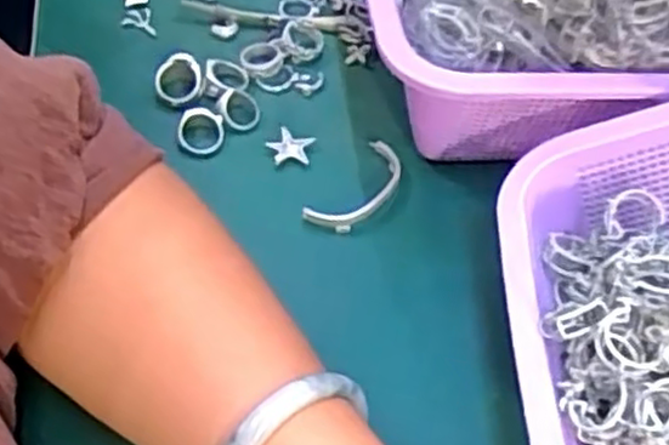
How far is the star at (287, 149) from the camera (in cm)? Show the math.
Endpoints: (265, 142), (314, 142)
Actual size ≈ 2.6 cm
Apparent size = 314 - 265 = 49 px
Focal length ≈ 820 px
Depth = focal length * actual size / apparent size = 820 * 2.6 / 49 = 43.5 cm
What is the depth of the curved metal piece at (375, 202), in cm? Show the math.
Endpoints: (313, 224), (391, 147)
Actual size ≈ 5.5 cm
Apparent size = sqrt((391 - 313)^2 + (224 - 147)^2) = 110 px
Depth = focal length * actual size / apparent size = 820 * 5.5 / 110 = 41.0 cm
